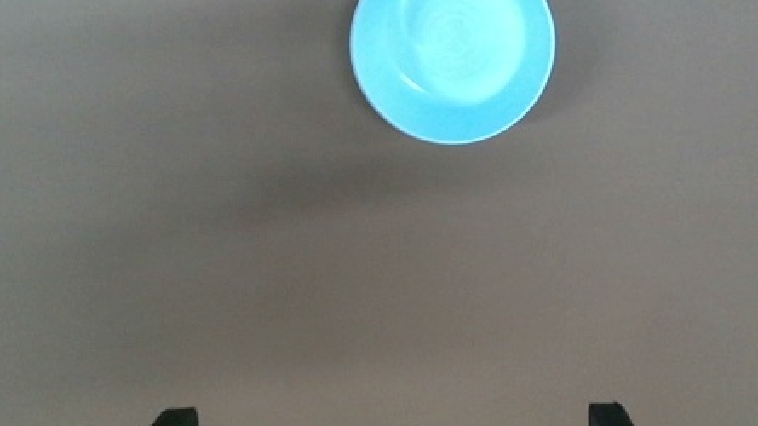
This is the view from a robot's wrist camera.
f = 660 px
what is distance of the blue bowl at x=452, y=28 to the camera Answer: The camera is 42.3 centimeters from the blue bowl.
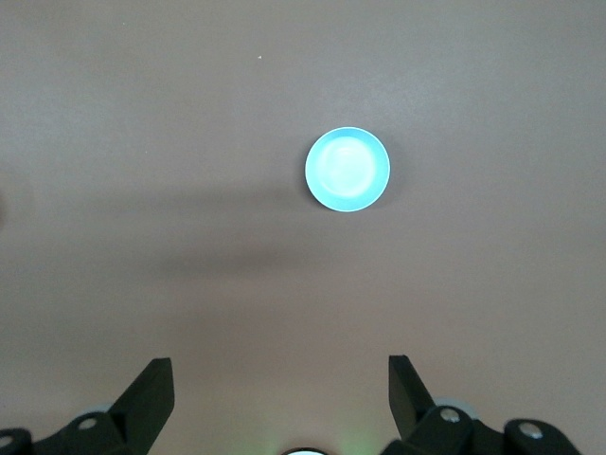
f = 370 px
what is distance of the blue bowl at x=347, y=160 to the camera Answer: The camera is 55.4 centimeters from the blue bowl.
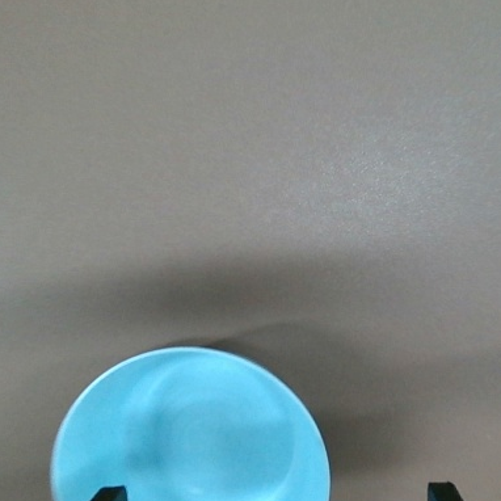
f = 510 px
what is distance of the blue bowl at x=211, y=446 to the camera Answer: The camera is 26.6 centimeters from the blue bowl.
